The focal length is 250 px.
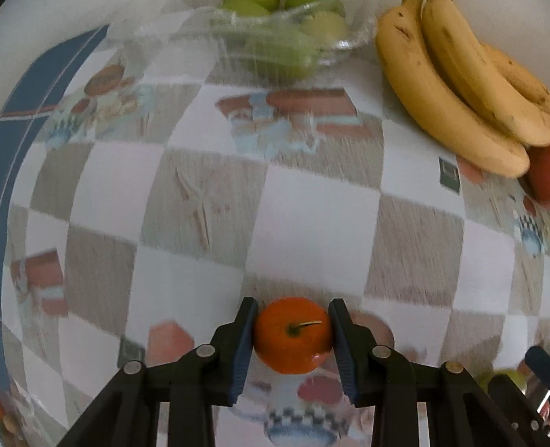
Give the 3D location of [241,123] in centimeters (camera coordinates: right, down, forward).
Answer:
(-2.0, -5.9, 13.8)

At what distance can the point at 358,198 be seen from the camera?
4.97 inches

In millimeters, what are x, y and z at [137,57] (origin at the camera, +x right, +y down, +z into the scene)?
(-123, -148, 159)

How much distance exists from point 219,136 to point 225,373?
0.393 ft

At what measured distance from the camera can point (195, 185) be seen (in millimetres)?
126

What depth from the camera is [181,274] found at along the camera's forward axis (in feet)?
0.379

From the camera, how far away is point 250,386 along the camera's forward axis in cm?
10.5

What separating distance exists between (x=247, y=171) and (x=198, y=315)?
0.253 ft

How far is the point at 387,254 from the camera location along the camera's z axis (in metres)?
0.119

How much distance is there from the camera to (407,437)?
0.035 metres

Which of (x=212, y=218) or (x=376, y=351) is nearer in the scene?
(x=376, y=351)

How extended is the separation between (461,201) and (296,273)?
0.384 ft

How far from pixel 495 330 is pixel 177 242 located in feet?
0.681

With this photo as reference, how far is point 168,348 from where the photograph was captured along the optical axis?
10.8 cm

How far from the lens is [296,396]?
10.4 cm

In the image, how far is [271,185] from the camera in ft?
0.416

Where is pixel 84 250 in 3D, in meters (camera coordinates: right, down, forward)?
(-0.115, 0.014, 0.117)

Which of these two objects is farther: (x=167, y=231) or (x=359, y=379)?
(x=167, y=231)

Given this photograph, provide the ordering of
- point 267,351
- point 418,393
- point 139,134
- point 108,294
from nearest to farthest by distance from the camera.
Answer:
point 418,393, point 267,351, point 108,294, point 139,134

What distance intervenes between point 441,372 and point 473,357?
0.317 feet

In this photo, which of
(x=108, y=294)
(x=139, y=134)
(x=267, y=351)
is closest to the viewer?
(x=267, y=351)

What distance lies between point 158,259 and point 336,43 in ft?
0.451

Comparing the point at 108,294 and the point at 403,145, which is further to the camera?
the point at 403,145
